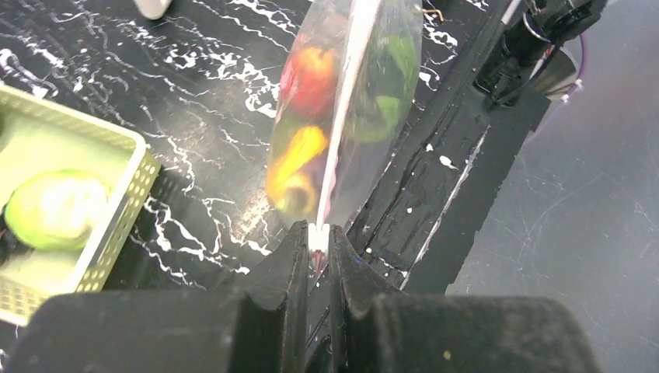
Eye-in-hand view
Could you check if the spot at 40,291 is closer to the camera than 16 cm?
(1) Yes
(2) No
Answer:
2
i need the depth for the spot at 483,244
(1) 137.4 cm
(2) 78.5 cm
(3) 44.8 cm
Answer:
3
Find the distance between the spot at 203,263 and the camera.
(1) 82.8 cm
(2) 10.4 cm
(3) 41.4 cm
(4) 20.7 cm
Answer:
3
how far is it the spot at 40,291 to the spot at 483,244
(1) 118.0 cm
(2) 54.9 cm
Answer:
2
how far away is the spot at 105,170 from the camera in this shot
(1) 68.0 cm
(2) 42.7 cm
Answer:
2
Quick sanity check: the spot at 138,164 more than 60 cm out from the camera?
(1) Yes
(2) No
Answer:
2
